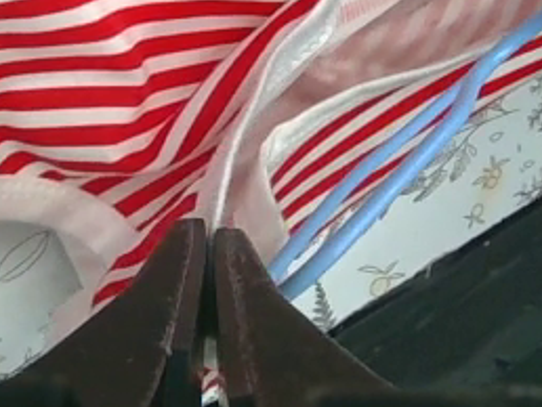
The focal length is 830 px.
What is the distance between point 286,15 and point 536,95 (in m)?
0.157

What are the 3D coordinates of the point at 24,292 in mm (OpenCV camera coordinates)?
(-77, 28, 253)

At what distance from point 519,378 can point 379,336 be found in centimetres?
8.8

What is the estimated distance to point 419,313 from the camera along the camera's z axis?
339 mm

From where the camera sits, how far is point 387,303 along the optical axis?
1.078ft

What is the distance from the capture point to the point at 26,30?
7.23 inches

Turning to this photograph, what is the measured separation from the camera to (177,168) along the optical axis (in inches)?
9.02

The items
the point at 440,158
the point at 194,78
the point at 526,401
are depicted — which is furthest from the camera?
the point at 440,158

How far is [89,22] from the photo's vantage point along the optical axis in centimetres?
19.1

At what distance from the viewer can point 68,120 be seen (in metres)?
0.205

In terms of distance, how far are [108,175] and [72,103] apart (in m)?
0.028

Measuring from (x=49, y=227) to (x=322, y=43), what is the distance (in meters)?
0.092

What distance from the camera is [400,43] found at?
9.59 inches

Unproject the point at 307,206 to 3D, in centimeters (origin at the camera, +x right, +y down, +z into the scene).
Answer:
(1.1, 0.1, 24.6)

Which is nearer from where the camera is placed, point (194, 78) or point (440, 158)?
point (194, 78)

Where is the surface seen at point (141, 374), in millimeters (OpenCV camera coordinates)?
(-13, 17, 81)

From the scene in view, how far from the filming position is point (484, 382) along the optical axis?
369 mm

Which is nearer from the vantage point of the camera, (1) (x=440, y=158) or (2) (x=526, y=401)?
(2) (x=526, y=401)

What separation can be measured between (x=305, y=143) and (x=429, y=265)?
0.121 meters

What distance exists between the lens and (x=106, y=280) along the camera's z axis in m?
0.236

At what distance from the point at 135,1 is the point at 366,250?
0.500 ft

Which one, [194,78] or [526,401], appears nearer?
[526,401]

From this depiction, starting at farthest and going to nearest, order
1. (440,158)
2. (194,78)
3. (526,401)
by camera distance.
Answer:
(440,158), (194,78), (526,401)
